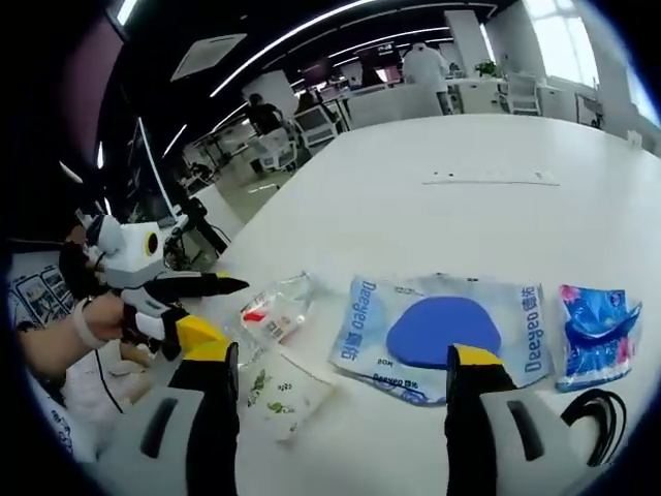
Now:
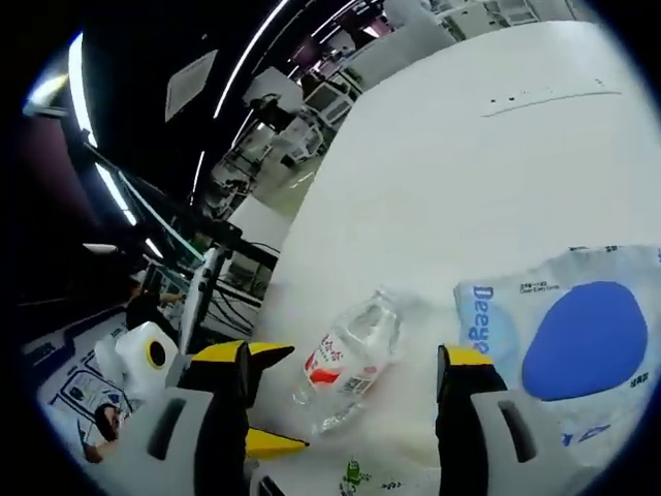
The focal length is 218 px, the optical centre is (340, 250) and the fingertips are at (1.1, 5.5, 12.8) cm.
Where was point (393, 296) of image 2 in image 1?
[312, 277]
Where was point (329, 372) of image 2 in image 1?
[258, 314]
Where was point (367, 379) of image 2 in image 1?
[281, 328]
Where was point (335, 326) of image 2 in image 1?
[268, 287]
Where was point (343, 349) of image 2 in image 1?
[271, 301]
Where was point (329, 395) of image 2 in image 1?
[254, 331]
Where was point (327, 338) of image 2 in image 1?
[262, 293]
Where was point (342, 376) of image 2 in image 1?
[266, 318]
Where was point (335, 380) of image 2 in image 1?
[261, 320]
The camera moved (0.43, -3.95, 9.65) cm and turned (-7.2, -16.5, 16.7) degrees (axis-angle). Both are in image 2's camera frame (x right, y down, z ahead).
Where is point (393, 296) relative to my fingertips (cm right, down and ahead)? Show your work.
In image 1: (312, 277)
Lens distortion: small
Without the rotation = (312, 277) rotated by (7.2, 16.5, -16.7) degrees = (379, 248)
Disparity in y = 248 - 296 = -48 px
Pixels from centre = 248 - 250 = -2 px
Depth = (focal length × move down - pixels from centre × move ahead) / disparity = (218 × (-3.95) - (-2) × 9.65) / (-48) = (-861.1 - (-19.3)) / (-48) = -841.8 / (-48) = 17.5 cm
Right of the camera ≈ 4.4 cm
Down from the camera ≈ 3.8 cm
Offset = (right, down, depth) - fingertips = (4.4, 3.8, 17.5) - (1.1, 5.5, 12.8) = (3.3, -1.7, 4.7) cm
Would the fingertips close on that exact spot? no
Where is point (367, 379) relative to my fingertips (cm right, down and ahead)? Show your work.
In image 1: (281, 328)
Lens distortion: too large to triangulate
Depth by eye ≈ 15.1 cm
Right of the camera ≈ 2.1 cm
Down from the camera ≈ 10.3 cm
Offset = (right, down, depth) - fingertips = (2.1, 10.3, 15.1) - (1.1, 5.5, 12.8) = (1.0, 4.8, 2.3) cm
Would the fingertips close on that exact spot? no
